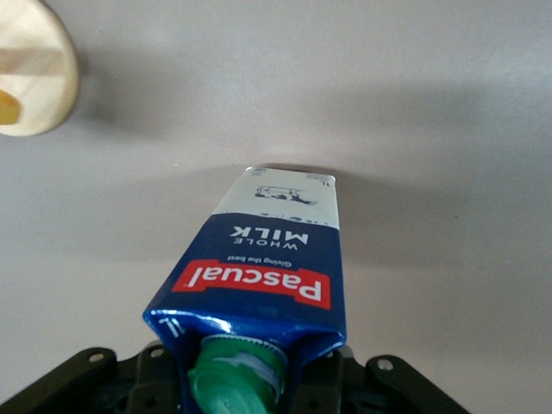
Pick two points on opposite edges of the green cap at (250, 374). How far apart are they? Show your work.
True size ≈ 3.0 cm
Edges: (188, 374), (285, 374)
Size in pixels = 285 - 188 = 97 px
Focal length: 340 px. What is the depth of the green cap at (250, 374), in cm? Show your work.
Distance = focal length · true size / size in pixels = 340 · 3.0 / 97 = 10.5 cm
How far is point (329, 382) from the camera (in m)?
0.096
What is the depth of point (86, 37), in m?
0.291
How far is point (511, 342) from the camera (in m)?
0.341
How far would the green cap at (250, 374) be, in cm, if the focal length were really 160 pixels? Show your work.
Distance = focal length · true size / size in pixels = 160 · 3.0 / 97 = 4.9 cm
